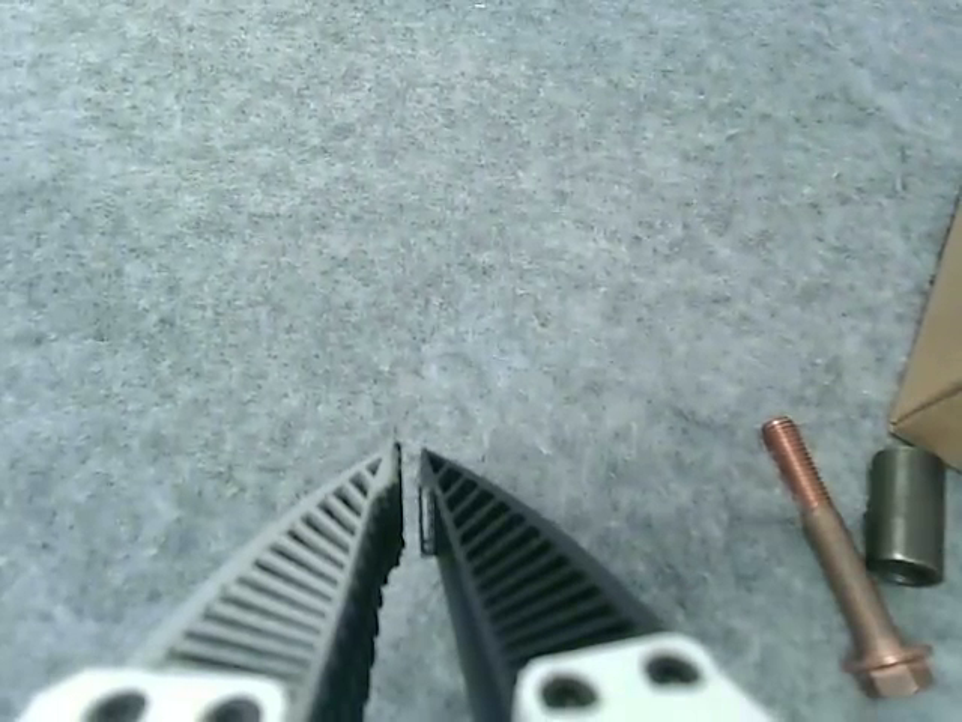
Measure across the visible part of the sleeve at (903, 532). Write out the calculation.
Real size ≈ 3.6 cm
Opposite edges: (903, 584), (905, 445)
Size in the image = √((905 − 903)² + (584 − 445)²) = 139 px
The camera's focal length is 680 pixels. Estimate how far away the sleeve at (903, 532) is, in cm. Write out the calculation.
Distance = focal length × real size ÷ size in the image = 680 × 3.6 ÷ 139 = 17.6 cm
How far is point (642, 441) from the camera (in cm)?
19.6
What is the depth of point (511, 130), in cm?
23.8
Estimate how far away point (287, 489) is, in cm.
18.2
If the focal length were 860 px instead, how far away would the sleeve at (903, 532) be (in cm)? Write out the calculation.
Distance = focal length × real size ÷ size in the image = 860 × 3.6 ÷ 139 = 22.3 cm
